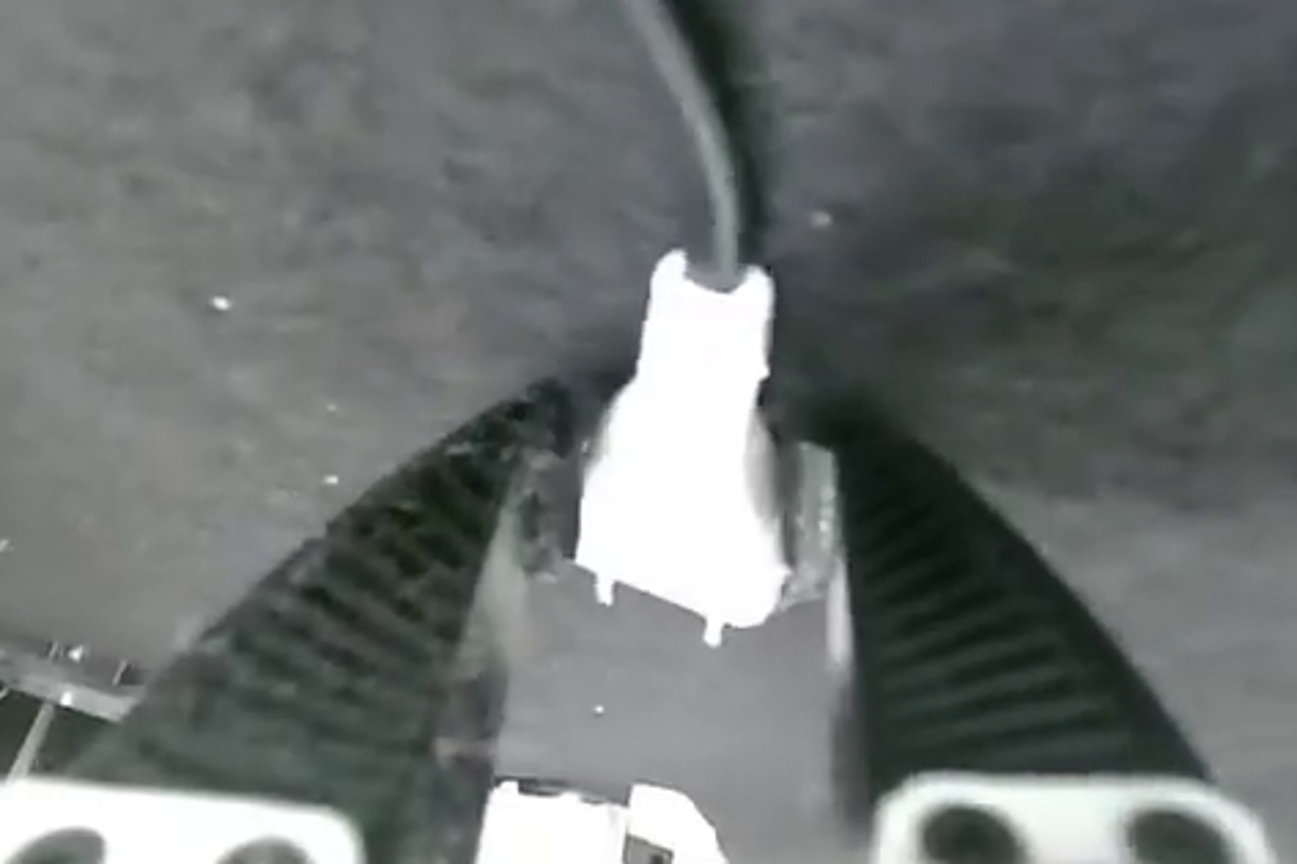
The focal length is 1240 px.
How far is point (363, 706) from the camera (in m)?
0.090
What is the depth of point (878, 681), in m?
0.091
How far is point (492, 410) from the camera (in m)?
0.124
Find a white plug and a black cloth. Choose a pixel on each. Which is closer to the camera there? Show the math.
White plug: at (692, 478), depth: about 11.5 cm
Black cloth: at (1188, 34), depth: about 7.3 cm
Comparison: 7.3 < 11.5
Closer: black cloth
